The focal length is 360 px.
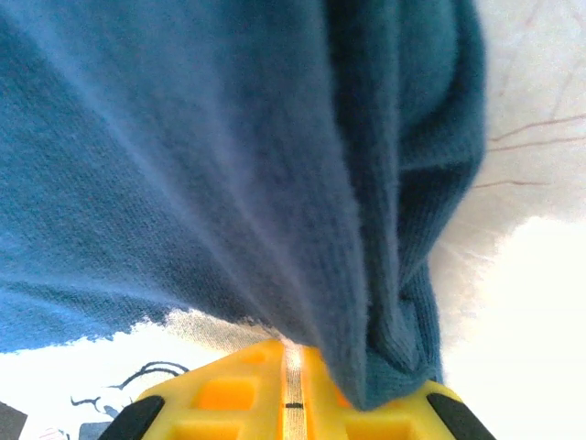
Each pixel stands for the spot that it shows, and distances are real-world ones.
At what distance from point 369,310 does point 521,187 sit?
3.2cm

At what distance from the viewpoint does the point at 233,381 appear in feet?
0.23

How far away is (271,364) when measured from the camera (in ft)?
0.24

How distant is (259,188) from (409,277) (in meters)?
0.03

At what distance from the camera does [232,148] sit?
2.27 inches

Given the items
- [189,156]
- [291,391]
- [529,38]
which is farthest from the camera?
[291,391]

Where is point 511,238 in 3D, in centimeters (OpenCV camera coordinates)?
(3.6, 0.3, 5.7)

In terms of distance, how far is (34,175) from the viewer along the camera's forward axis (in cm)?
6.6

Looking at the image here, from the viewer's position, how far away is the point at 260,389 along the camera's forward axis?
0.07 meters

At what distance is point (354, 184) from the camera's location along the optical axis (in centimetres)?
5.7

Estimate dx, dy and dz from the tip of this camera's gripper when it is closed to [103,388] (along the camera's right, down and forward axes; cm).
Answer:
(-5.2, 1.1, 0.5)

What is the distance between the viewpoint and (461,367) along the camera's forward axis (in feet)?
0.26

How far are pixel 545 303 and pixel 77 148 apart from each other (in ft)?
0.28

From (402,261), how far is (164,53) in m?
0.05

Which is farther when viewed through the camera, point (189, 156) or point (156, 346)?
point (156, 346)

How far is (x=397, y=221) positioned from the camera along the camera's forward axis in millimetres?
61

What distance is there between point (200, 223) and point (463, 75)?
0.05 m

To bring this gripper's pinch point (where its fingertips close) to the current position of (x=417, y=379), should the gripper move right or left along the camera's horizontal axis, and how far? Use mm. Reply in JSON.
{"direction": "right", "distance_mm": 22}

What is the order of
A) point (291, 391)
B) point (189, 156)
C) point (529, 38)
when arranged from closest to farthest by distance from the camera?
point (529, 38)
point (189, 156)
point (291, 391)

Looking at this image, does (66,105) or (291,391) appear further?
(291,391)

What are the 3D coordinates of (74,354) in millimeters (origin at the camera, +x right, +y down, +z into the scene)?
(-56, 35, 93)

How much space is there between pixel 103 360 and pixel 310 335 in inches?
2.24

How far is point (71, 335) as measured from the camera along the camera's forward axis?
8.9cm

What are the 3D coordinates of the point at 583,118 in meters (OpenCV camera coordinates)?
(0.036, -0.013, 0.044)

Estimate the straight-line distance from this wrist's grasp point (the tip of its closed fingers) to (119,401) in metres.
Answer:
0.05

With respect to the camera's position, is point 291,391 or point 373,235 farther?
point 291,391
